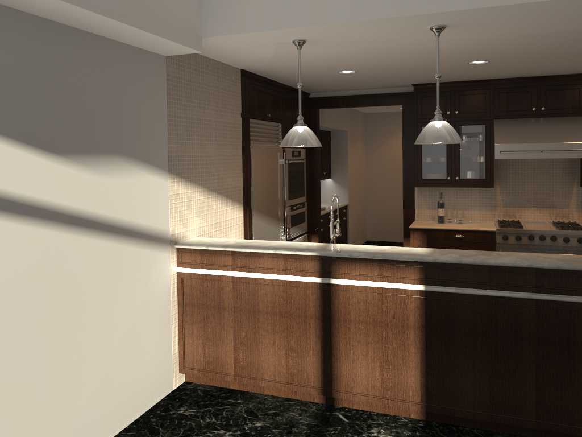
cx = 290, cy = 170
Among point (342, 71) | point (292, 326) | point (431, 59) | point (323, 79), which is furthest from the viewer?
point (323, 79)

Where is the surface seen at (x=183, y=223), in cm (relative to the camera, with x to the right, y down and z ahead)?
(-83, 41, 391)

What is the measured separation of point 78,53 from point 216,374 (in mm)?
2434

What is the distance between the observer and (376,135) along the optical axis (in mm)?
10103

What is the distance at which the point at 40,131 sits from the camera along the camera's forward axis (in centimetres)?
262

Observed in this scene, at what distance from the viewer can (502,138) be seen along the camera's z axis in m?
5.55

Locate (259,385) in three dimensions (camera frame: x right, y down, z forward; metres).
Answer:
(-0.23, 1.54, 3.60)

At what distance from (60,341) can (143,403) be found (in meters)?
0.98

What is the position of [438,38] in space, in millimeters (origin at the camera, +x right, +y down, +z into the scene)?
(988, -887, 3360)

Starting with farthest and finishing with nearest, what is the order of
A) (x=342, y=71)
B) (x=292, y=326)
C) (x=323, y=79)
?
1. (x=323, y=79)
2. (x=342, y=71)
3. (x=292, y=326)

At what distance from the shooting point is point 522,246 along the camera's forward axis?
5.41 m

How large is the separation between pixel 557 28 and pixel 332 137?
5.48 meters

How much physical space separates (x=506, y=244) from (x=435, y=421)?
2.74 m

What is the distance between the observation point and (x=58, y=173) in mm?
2738

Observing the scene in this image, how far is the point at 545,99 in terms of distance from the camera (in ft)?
18.4

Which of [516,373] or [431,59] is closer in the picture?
[516,373]

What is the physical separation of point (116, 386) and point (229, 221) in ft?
5.89

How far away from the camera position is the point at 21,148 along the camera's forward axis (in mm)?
2518

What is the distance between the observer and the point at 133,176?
131 inches

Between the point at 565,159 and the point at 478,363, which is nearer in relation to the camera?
the point at 478,363

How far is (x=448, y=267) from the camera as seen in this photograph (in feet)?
10.3

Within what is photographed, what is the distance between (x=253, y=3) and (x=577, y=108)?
3.99m

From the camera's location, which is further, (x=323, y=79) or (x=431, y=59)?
(x=323, y=79)
